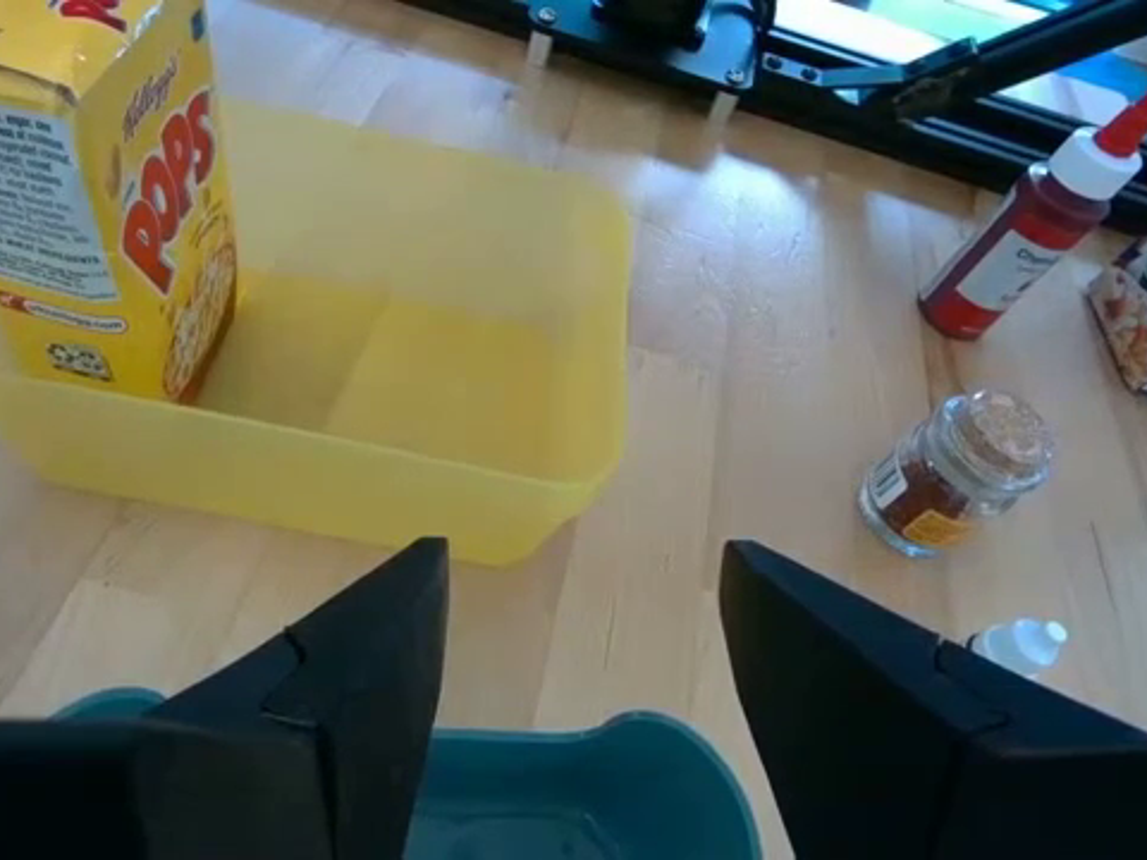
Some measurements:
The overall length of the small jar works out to 2.6 inches.
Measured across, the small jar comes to 1.5 inches.
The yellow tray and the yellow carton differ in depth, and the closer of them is the yellow carton.
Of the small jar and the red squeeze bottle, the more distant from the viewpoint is the red squeeze bottle.
